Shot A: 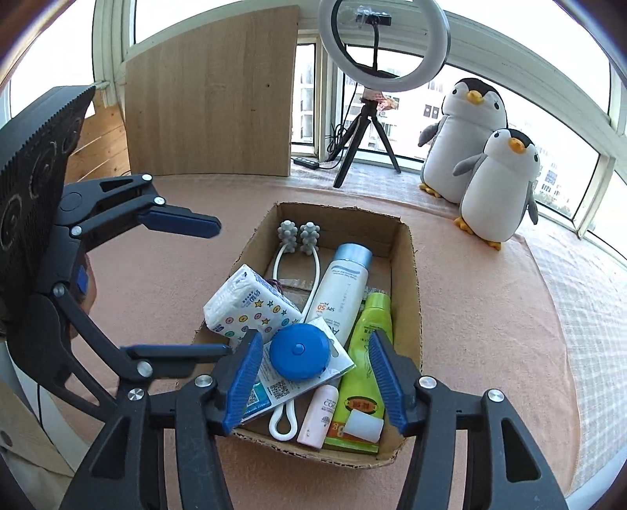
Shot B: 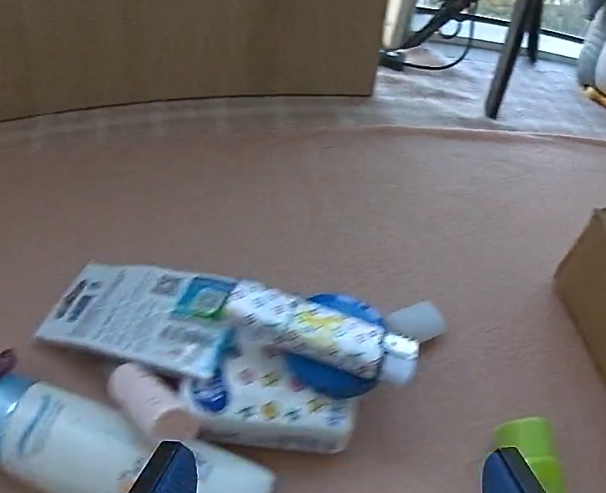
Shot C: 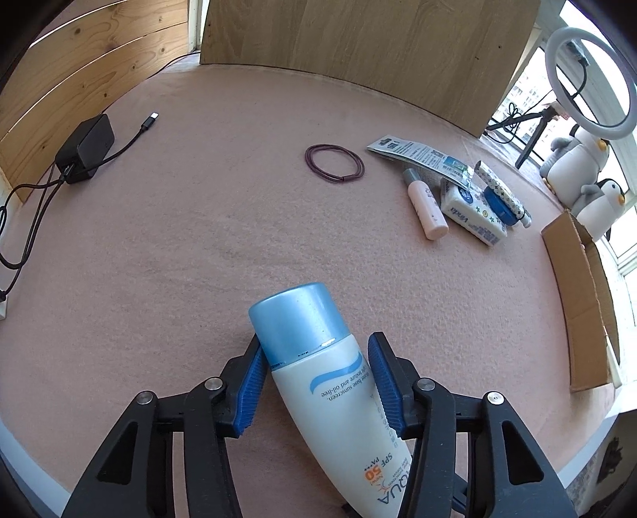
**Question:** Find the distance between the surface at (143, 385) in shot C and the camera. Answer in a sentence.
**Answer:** Seen from the camera, the surface at (143, 385) in shot C lies at a depth of 10.0 centimetres.

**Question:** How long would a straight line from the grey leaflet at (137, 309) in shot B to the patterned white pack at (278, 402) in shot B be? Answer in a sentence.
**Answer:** Measured point to point, the grey leaflet at (137, 309) in shot B and the patterned white pack at (278, 402) in shot B are 8.3 centimetres apart.

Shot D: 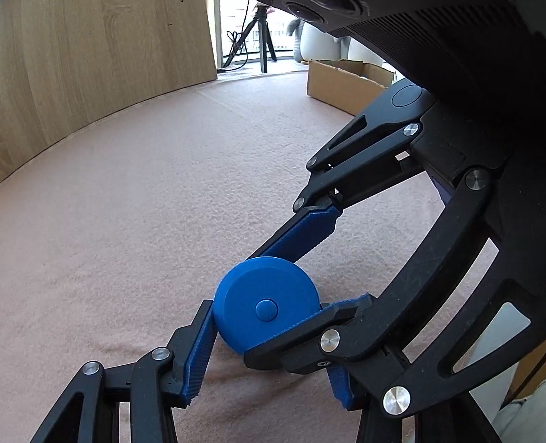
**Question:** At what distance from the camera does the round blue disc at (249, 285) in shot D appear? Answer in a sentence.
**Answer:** The round blue disc at (249, 285) in shot D is at a depth of 10.6 centimetres.

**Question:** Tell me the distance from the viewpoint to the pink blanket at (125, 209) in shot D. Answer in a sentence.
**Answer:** The pink blanket at (125, 209) in shot D lies at roughly 18.4 centimetres from the camera.

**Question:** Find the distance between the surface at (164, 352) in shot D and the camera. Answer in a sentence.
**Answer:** The camera is separated from the surface at (164, 352) in shot D by 7.0 centimetres.

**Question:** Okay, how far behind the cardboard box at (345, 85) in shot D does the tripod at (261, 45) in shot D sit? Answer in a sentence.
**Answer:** Measured from the camera, the tripod at (261, 45) in shot D sits behind the cardboard box at (345, 85) in shot D by 17.5 centimetres.

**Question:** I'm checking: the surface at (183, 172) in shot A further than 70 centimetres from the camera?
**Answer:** No

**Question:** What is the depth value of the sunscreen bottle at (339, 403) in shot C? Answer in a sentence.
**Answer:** Judging by eye, the sunscreen bottle at (339, 403) in shot C is 9.0 centimetres from the camera.

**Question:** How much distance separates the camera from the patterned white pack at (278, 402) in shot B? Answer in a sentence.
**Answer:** Measured from the camera, the patterned white pack at (278, 402) in shot B is 20.9 centimetres away.

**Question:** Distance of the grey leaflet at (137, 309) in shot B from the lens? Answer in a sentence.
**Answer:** From the lens, the grey leaflet at (137, 309) in shot B is about 23.8 centimetres away.

